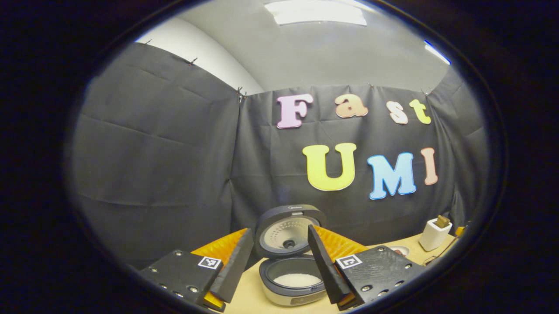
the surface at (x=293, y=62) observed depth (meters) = 2.049
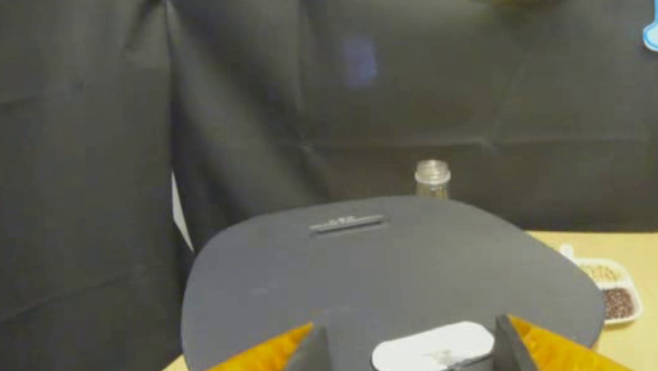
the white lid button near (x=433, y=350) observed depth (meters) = 0.164
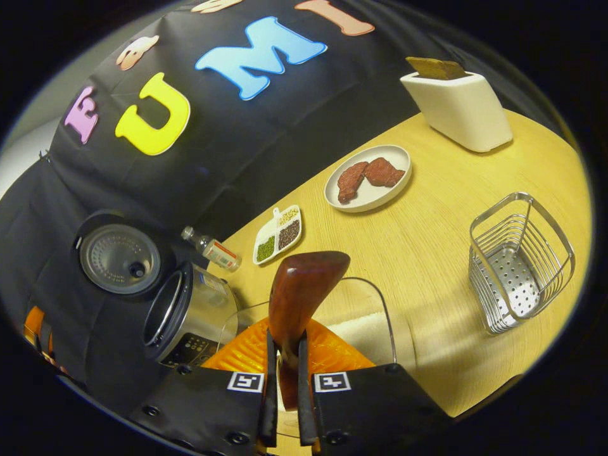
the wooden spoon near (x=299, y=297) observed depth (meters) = 0.082
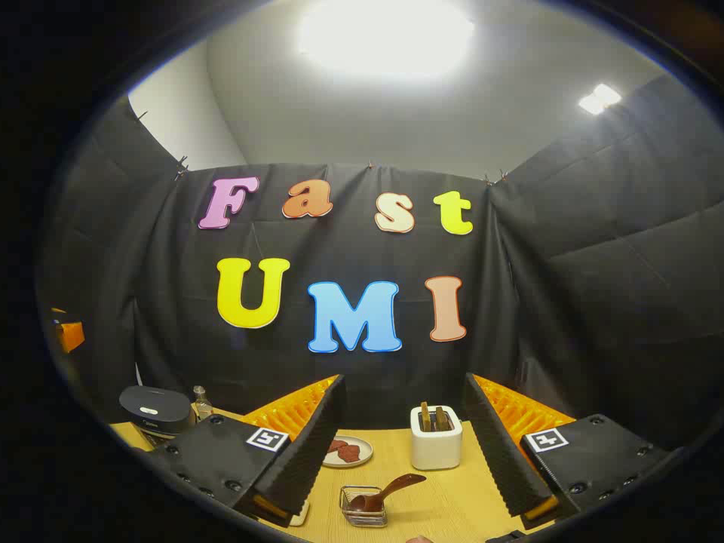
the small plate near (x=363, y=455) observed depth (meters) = 0.505
